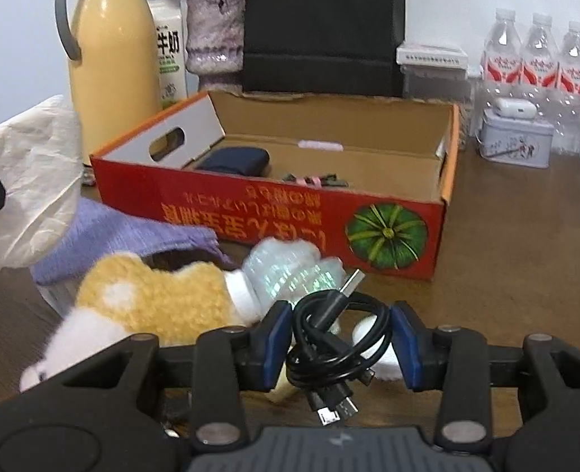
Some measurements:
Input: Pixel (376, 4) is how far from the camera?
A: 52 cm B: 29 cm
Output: A
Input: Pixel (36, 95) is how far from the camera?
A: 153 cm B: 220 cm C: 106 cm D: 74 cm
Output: C
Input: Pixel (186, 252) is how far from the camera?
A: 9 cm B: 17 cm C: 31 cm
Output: C
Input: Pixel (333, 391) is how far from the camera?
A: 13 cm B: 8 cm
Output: A
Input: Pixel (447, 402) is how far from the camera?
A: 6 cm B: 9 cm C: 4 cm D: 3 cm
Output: A
